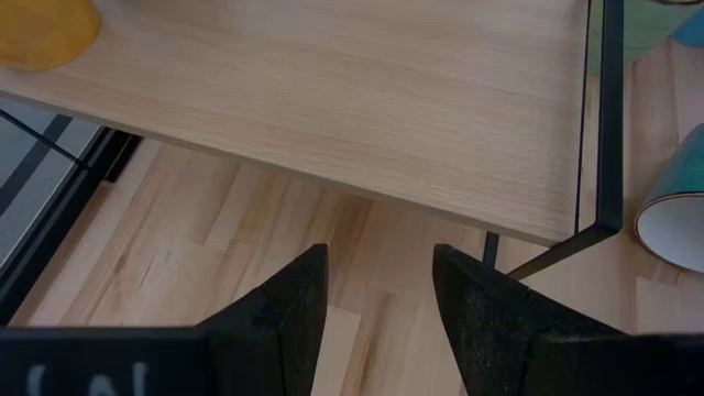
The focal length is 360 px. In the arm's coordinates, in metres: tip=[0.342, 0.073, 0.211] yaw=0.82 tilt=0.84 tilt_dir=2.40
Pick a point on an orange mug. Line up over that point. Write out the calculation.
Orange mug: pixel (47, 26)
Spot straight below the gripper: (371, 344)
Gap right in the picture ≈ -0.200 m
Gap up in the picture ≈ 0.162 m
Picture right, in the arm's axes = (cos(yaw), sin(yaw)) = (cos(0.82), sin(0.82)) = (0.682, 0.731)
Picture up, in the arm's axes = (-sin(yaw), cos(yaw)) = (-0.731, 0.682)
Move = gap right × picture right + gap up × picture up = -0.200 × (0.682, 0.731) + 0.162 × (-0.731, 0.682) = (-0.255, -0.036) m
Goal = tip + move = (0.342, 0.073) + (-0.255, -0.036) = (0.087, 0.037) m
Length of the move = √((-0.255)² + (-0.036)²) = 0.258 m
Lined up before the move (within 0.02 m)? 0.258 ≥ 0.02, so no
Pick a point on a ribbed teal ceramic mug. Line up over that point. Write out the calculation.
Ribbed teal ceramic mug: pixel (671, 215)
Spot straight below the gripper: (371, 344)
Gap right in the picture ≈ 0.257 m
Gap up in the picture ≈ 0.097 m
Picture right, in the arm's axes = (cos(yaw), sin(yaw)) = (cos(0.82), sin(0.82)) = (0.682, 0.731)
Picture up, in the arm's axes = (-sin(yaw), cos(yaw)) = (-0.731, 0.682)
Move = gap right × picture right + gap up × picture up = 0.257 × (0.682, 0.731) + 0.097 × (-0.731, 0.682) = (0.104, 0.254) m
Goal = tip + move = (0.342, 0.073) + (0.104, 0.254) = (0.446, 0.327) m
Length of the move = √(0.104² + 0.254²) = 0.274 m
Lined up before the move (within 0.02 m)? 0.274 ≥ 0.02, so no
